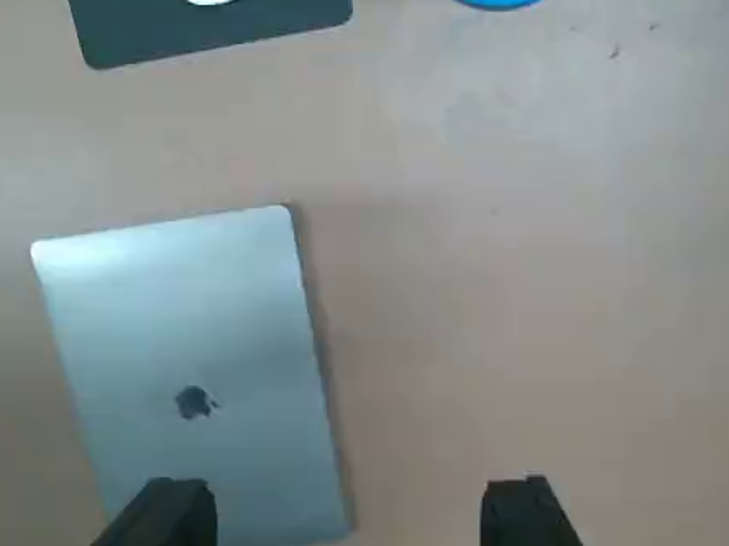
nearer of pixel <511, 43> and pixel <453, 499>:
Pixel <511, 43>.
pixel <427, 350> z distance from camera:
0.529 m.
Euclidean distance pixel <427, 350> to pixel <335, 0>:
0.282 m.
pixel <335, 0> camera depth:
0.481 m.
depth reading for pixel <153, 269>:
0.521 m.
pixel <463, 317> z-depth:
0.523 m.
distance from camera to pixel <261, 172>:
0.507 m.
